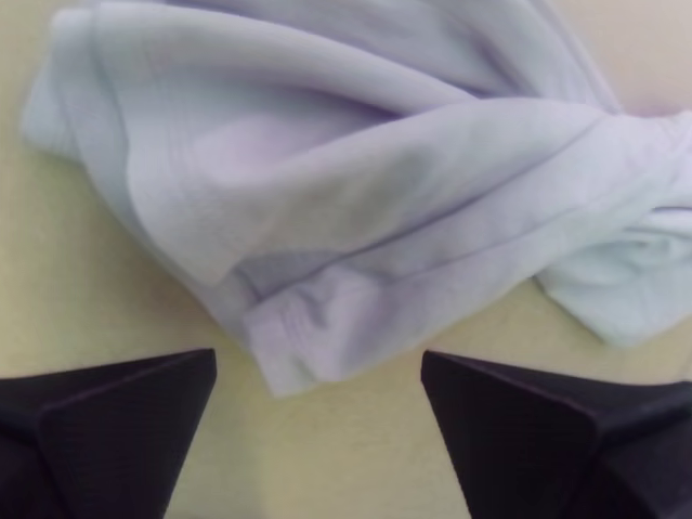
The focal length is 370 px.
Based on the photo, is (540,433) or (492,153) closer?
(540,433)

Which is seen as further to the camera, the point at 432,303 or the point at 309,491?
the point at 309,491

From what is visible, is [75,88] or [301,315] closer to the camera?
[75,88]

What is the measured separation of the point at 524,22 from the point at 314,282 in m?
0.125

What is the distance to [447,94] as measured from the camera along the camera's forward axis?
0.104 meters

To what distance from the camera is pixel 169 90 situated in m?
0.086

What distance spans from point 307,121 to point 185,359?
72mm

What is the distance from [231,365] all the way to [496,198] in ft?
0.387

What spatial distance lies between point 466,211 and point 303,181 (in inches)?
2.30

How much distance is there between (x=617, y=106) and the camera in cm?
14.1

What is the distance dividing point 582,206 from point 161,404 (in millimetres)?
145

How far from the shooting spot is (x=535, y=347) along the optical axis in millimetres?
201

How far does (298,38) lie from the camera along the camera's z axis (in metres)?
0.082

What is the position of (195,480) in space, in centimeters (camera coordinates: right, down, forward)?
(-7.7, 11.7, 16.1)

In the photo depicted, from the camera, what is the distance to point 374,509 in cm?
21.7

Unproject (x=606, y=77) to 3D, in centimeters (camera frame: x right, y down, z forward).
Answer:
(12.9, -8.8, 13.2)

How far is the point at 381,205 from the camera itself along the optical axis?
10.4cm

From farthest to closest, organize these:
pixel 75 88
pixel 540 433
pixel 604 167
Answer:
pixel 604 167 > pixel 75 88 > pixel 540 433

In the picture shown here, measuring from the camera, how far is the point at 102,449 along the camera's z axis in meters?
0.051

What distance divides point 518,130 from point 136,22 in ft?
0.367

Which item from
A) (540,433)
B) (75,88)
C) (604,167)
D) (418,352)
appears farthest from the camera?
(418,352)

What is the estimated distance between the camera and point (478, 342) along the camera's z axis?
0.181 metres

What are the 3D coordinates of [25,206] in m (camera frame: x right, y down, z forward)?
(-0.112, -0.020, 0.094)
